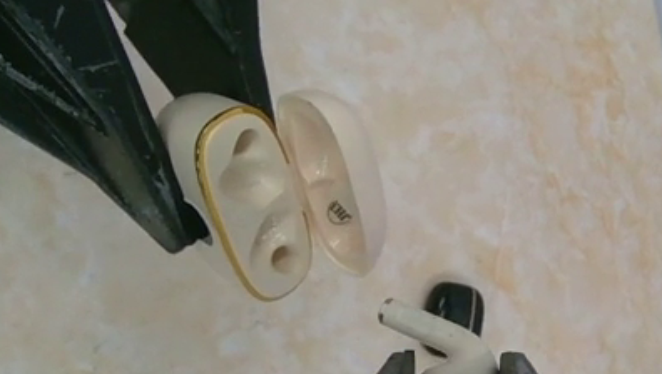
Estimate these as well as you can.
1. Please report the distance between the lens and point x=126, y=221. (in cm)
Approximately 43 centimeters
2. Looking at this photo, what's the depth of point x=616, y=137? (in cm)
Approximately 60 centimeters
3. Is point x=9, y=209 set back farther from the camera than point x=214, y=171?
Yes
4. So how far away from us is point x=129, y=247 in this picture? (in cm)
Approximately 42 centimeters
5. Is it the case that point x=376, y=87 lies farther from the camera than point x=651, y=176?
No
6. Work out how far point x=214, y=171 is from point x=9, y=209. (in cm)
Approximately 27 centimeters
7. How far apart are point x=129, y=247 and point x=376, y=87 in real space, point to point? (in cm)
Approximately 19 centimeters
